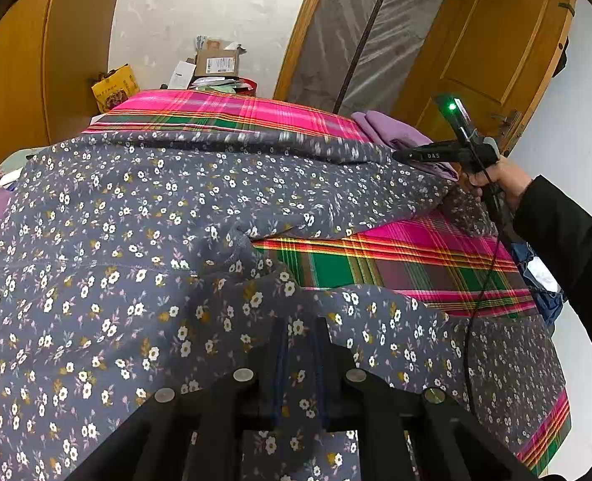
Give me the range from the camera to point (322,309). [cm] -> 15.9 cm
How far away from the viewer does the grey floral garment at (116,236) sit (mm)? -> 172 mm
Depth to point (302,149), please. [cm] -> 32.6 cm
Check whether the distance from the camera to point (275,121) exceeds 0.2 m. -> yes
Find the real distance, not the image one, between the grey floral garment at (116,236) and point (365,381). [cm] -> 20.4 cm
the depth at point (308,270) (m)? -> 0.208 m
